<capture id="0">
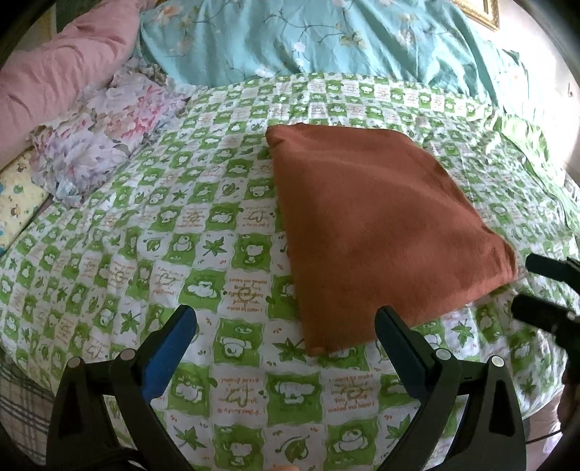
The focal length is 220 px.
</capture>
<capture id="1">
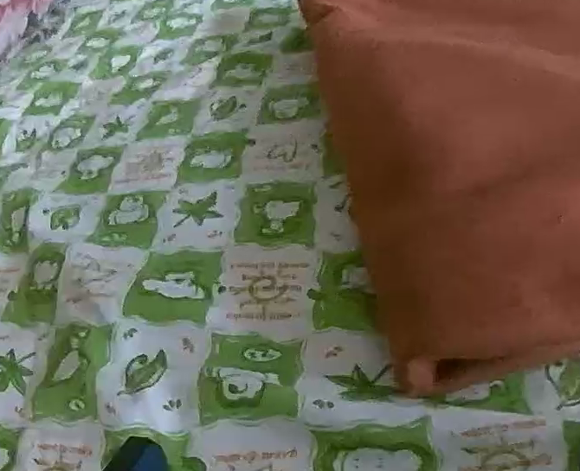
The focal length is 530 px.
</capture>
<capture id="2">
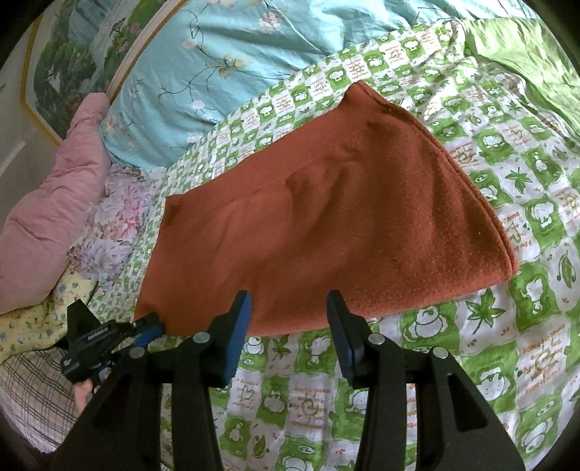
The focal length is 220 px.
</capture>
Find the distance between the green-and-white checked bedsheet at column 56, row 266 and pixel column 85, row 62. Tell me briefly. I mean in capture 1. Straight line: 251 mm.
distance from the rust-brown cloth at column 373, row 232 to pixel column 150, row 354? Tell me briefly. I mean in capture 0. Estimated: 175 mm.
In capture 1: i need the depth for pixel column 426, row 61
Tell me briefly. It's roughly 262 mm from the lens.
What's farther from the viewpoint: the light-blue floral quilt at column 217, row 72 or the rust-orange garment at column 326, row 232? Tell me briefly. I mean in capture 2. The light-blue floral quilt is the more distant one.
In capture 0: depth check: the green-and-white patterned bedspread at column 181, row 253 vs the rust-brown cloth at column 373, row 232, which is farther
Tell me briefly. The farther one is the green-and-white patterned bedspread.
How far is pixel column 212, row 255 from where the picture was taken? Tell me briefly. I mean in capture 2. Depth: 287 mm.
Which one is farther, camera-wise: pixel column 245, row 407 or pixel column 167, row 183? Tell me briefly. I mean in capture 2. pixel column 167, row 183
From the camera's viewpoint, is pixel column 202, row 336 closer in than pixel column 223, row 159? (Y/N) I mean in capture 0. Y
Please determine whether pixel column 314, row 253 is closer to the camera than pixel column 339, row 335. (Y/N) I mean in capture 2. N
